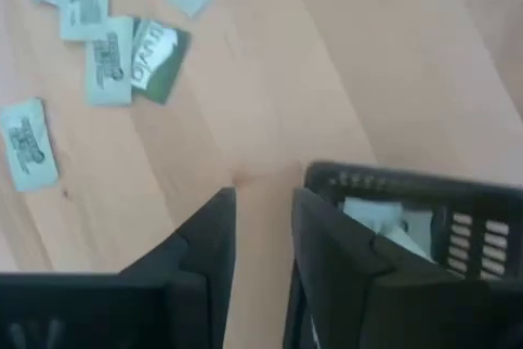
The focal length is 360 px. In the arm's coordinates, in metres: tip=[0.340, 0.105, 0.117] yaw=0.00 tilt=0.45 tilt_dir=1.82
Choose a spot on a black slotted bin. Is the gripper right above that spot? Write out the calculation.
Black slotted bin: at (482, 223)
Going straight down, the gripper lands at: (267, 196)
Offset right in the picture ≈ 0.120 m
Offset up in the picture ≈ -0.013 m
Picture right, in the arm's axes = (cos(yaw), sin(yaw)) = (cos(0.00), sin(0.00)) = (1.000, 0.000)
Picture up, in the arm's axes = (-sin(yaw), cos(yaw)) = (0.000, 1.000)
Move = offset right * picture right + offset up * picture up = 0.120 * (1.000, 0.000) + (-0.013) * (0.000, 1.000) = (0.120, -0.013) m
Goal = tip + move = (0.340, 0.105) + (0.120, -0.013) = (0.460, 0.092) m
Distance to move = sqrt(0.120^2 + (-0.013)^2) = 0.121 m
Lined up (within 0.02 m)? 0.121 >= 0.02, so no
